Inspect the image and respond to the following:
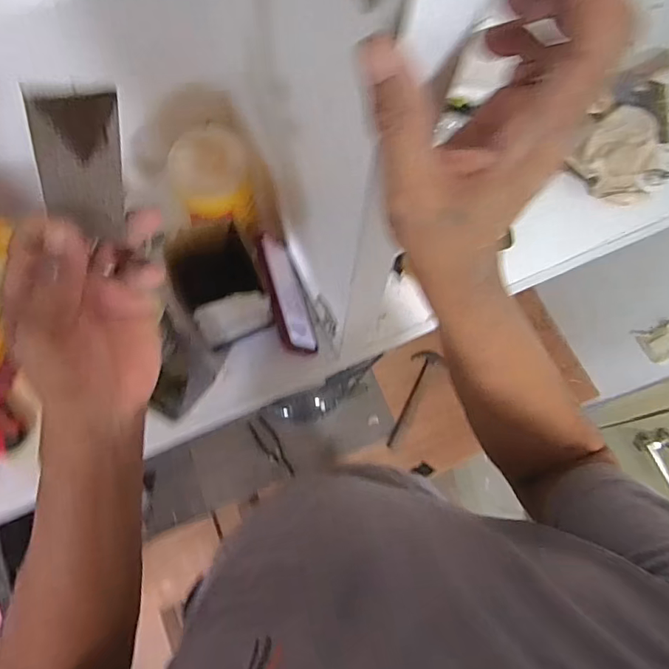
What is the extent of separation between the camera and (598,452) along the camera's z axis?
0.386 metres

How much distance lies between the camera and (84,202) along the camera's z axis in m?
0.273

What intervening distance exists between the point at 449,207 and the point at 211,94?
23.02 inches

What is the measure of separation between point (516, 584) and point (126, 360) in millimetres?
257

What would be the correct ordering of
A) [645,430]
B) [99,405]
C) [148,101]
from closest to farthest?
[99,405]
[148,101]
[645,430]

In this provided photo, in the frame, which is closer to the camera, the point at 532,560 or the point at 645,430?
the point at 532,560

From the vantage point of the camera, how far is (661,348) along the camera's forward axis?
1.135 metres

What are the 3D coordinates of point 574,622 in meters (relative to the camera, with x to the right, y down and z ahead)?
(0.108, 0.130, 0.225)

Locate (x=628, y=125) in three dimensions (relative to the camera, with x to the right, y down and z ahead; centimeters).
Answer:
(45.6, -32.5, 77.2)

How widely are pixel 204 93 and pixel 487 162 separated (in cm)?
59.4

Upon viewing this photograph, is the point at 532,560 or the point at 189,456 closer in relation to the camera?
the point at 532,560

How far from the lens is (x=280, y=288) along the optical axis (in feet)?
2.100

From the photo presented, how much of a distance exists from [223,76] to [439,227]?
1.874 ft

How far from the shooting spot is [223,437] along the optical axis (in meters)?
1.394

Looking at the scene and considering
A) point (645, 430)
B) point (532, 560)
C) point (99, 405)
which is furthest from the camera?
point (645, 430)

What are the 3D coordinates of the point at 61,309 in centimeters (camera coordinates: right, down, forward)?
(-15.2, -1.4, 27.7)

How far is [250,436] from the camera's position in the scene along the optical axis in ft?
4.594

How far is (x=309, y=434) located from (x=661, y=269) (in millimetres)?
963

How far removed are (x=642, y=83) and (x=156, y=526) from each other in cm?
145.0

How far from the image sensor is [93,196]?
273mm

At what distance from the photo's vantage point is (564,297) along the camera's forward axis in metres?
1.405

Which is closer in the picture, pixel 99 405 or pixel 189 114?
pixel 99 405

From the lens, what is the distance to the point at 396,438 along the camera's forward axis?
55.93 inches
